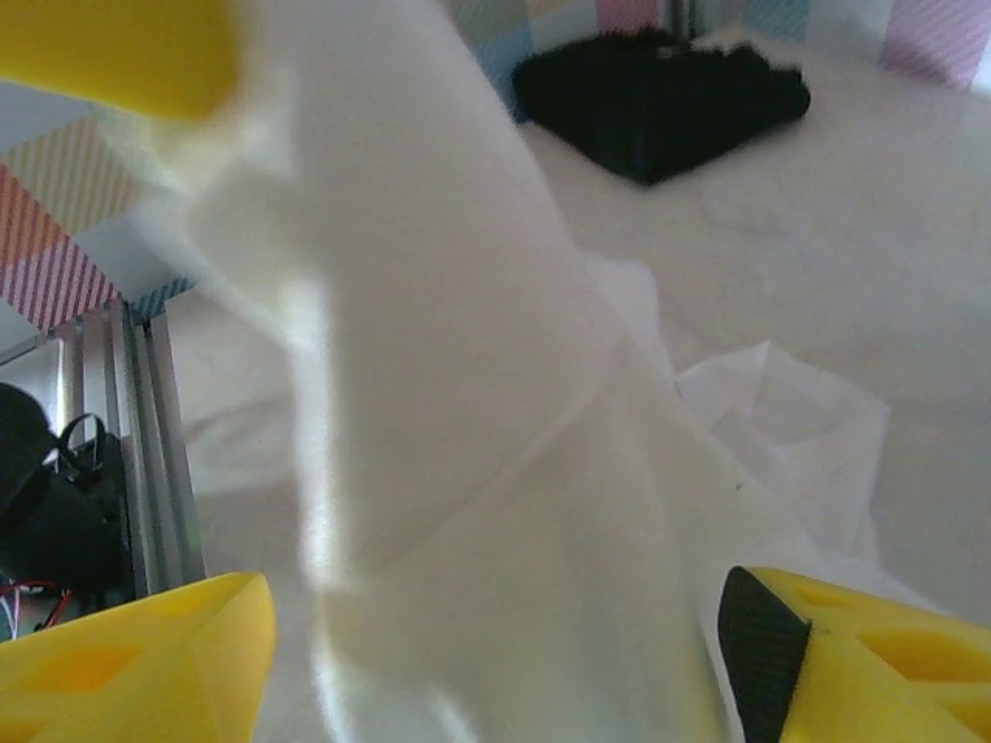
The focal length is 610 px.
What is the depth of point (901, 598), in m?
0.268
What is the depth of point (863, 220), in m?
0.439
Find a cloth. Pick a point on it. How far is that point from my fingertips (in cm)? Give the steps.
Where the fingertips would meet: pixel (498, 603), depth ≈ 9.3 cm
Cloth: pixel (652, 107), depth ≈ 52.9 cm
Forward = object depth − fingertip depth = 52.9 − 9.3 = 43.6 cm
Right of the fingertips ≈ 14.2 cm
Down from the fingertips ≈ -26.8 cm
Distance = √(forward² + right² + down²) = √(43.6² + 14.2² + (-26.8)²) = 53.1 cm
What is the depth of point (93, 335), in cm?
59.0
